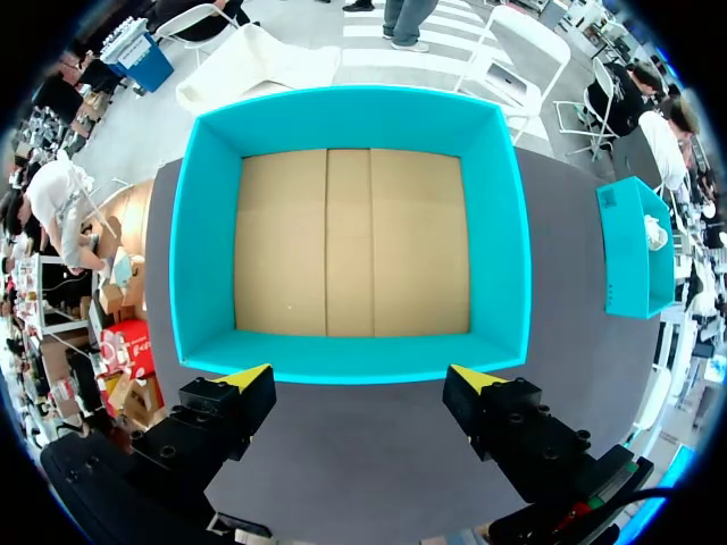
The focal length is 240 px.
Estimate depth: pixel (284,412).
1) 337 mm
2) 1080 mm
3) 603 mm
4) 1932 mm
1) 337 mm
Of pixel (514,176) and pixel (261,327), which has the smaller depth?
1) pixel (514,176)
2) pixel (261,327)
1) pixel (514,176)
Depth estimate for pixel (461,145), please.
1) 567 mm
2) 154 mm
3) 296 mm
3) 296 mm
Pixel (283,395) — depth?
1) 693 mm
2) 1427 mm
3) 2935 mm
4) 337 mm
4) 337 mm
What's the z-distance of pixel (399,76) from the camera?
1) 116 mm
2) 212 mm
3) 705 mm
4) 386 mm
4) 386 mm
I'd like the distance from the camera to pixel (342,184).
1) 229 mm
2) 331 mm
2) 331 mm
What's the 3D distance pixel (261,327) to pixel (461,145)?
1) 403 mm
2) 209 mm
1) 403 mm
